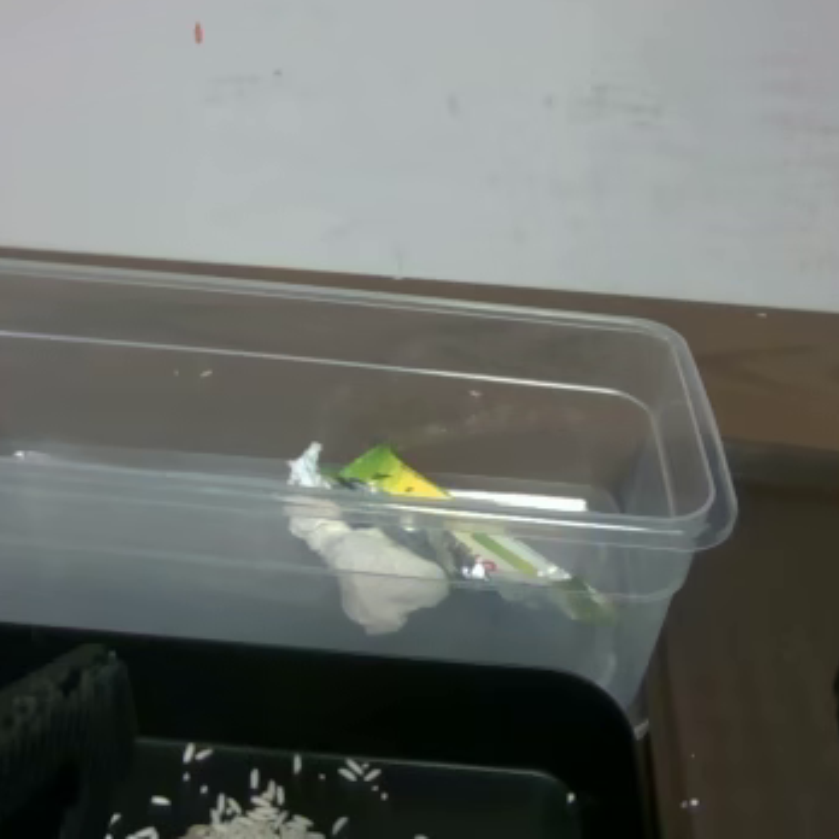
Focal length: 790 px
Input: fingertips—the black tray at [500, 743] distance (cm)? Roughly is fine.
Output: 18 cm
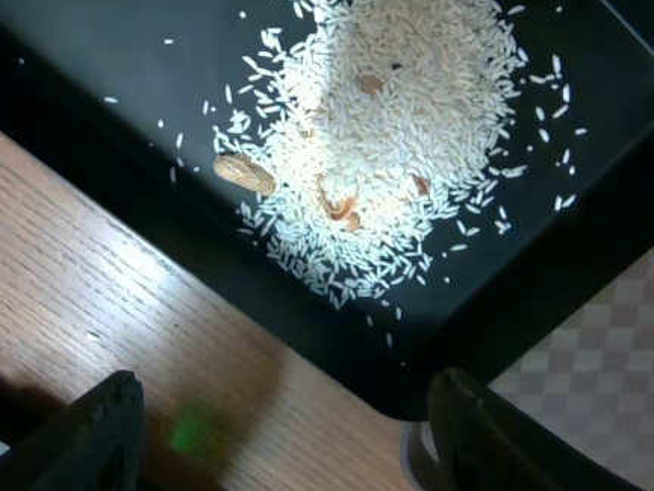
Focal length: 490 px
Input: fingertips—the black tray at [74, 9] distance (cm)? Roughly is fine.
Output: 18 cm
